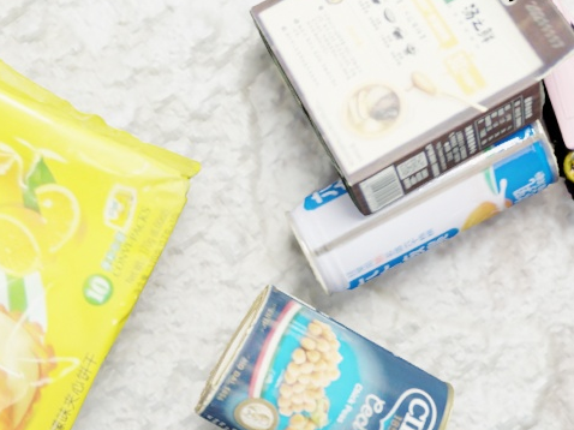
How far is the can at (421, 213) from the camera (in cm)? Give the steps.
Edge pixels: (303, 254), (544, 129)
True size ≈ 14.0 cm
Apparent size = sqrt((544 - 303)^2 + (254 - 129)^2) = 271 px
Focal length ≈ 1100 px
Distance from the camera = focal length * true size / apparent size = 1100 * 14.0 / 271 = 56.8 cm
